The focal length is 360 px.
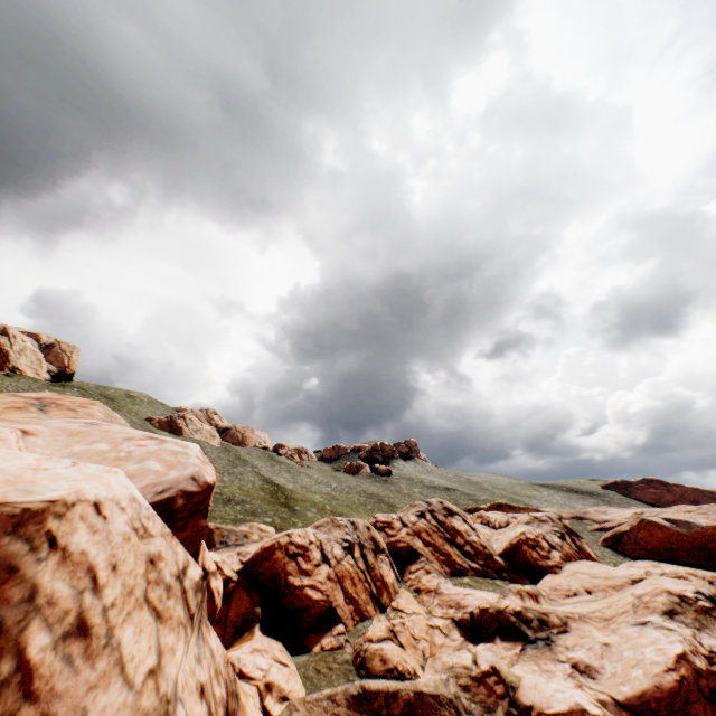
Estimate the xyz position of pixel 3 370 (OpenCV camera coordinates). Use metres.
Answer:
(-72.76, 2.64, 73.56)

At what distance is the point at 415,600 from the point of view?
33.9 m

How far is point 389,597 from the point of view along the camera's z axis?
32.2 meters

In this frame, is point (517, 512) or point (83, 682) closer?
point (83, 682)

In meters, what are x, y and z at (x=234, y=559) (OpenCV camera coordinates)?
(-10.52, 17.18, 30.45)

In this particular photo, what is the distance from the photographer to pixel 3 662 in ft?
16.4

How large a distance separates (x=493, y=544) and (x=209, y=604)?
1679 inches

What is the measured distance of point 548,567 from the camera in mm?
41188

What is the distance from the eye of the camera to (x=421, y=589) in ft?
116

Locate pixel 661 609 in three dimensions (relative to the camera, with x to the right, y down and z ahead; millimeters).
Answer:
(20773, 17177, 24484)

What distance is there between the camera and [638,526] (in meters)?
51.3

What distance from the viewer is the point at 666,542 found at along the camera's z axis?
49.4 meters

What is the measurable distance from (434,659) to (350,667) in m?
5.99

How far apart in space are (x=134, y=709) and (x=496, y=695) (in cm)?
2430

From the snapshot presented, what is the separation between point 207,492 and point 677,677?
84.4ft

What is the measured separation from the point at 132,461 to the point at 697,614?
34810mm

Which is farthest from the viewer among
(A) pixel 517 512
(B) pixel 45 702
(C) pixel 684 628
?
(A) pixel 517 512

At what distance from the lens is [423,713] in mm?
20016

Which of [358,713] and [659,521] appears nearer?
[358,713]

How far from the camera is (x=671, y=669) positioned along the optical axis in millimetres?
19109

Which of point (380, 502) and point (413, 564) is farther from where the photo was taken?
point (380, 502)

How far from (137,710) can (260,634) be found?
23006 millimetres

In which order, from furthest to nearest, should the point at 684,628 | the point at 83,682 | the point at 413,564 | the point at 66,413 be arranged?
the point at 413,564 → the point at 684,628 → the point at 66,413 → the point at 83,682
